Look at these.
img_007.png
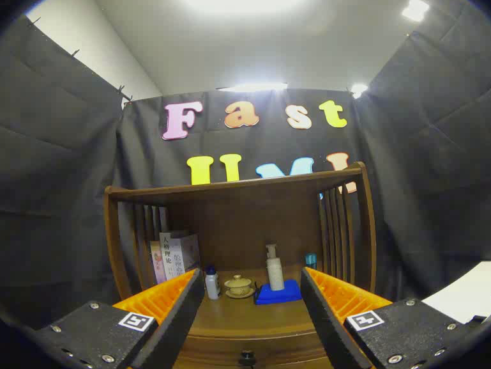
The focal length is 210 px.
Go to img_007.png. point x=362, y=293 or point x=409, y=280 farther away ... point x=409, y=280
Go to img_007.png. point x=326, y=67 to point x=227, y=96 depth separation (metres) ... 1.0
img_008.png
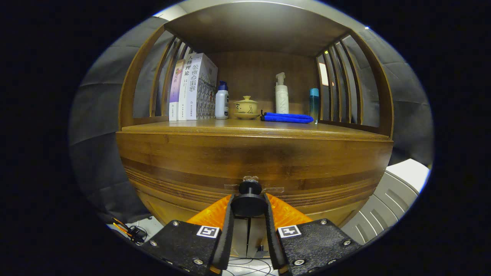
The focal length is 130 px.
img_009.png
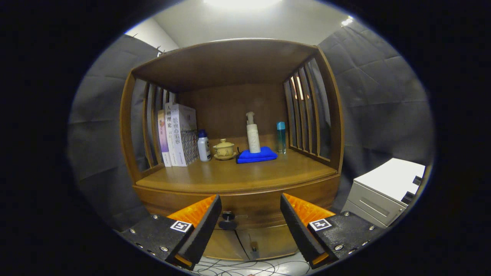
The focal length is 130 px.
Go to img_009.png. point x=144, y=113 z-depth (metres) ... 0.3
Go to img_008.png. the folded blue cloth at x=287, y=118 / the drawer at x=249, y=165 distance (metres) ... 0.2
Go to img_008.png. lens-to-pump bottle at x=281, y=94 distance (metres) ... 0.4
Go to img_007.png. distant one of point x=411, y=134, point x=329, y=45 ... point x=329, y=45
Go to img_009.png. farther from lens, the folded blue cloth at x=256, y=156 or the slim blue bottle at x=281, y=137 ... slim blue bottle
